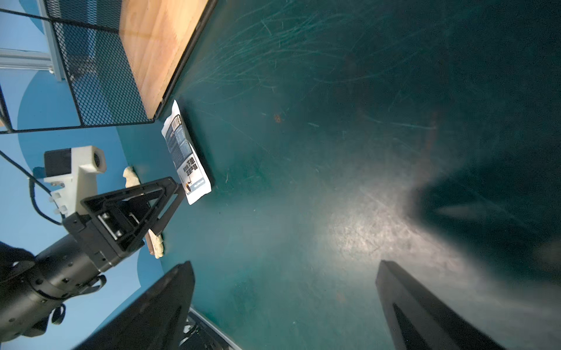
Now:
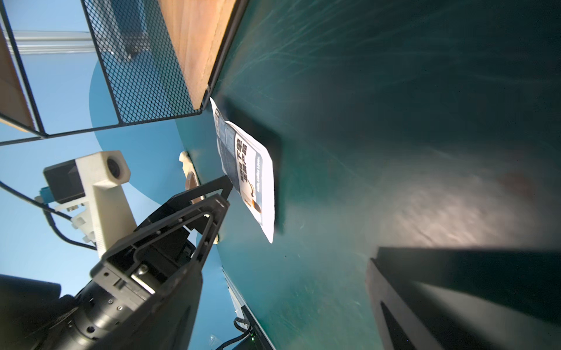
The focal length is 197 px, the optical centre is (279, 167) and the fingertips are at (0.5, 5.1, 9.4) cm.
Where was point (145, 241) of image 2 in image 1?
[113, 196]
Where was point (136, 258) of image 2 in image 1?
[104, 205]
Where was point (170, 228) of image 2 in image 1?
[133, 192]
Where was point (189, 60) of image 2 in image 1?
[147, 81]
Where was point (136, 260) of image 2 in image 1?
[104, 206]
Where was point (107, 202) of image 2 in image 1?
[84, 182]
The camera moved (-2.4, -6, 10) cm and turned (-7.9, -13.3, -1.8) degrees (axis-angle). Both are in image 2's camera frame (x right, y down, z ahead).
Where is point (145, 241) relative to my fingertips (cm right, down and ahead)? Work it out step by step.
In image 1: (113, 196)
Lens distortion: small
Without the rotation = (113, 196) rotated by (7.9, 13.3, 1.8) degrees = (180, 163)
Parallax in y = 163 - 241 = -78 px
Pixels from centre = 163 - 167 = -4 px
Depth = (focal length × move down - pixels from centre × move ahead) / parallax = (197 × (-6) - (-4) × 10) / (-78) = (-1182 - (-40)) / (-78) = -1142 / (-78) = 14.6 cm
Right of the camera ≈ -10.0 cm
Down from the camera ≈ 5.2 cm
From the fingertips = (right, down, depth) - fingertips = (-10.0, 5.2, 14.6) - (0.5, 5.1, 9.4) = (-10.5, 0.1, 5.2) cm
Would the fingertips close on that exact spot? no
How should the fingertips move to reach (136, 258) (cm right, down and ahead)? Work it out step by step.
In image 1: (104, 205)
Lens distortion: small
Without the rotation = (104, 205) rotated by (7.9, 13.3, 1.8) degrees = (174, 170)
Parallax in y = 170 - 258 = -88 px
Pixels from centre = 170 - 167 = 3 px
Depth = (focal length × move down - pixels from centre × move ahead) / parallax = (197 × (-6) - 3 × 10) / (-88) = (-1182 - 30) / (-88) = -1212 / (-88) = 13.8 cm
Right of the camera ≈ -10.1 cm
Down from the camera ≈ 6.0 cm
From the fingertips = (right, down, depth) - fingertips = (-10.1, 6.0, 13.8) - (0.5, 5.1, 9.4) = (-10.6, 0.9, 4.4) cm
Would the fingertips close on that exact spot? no
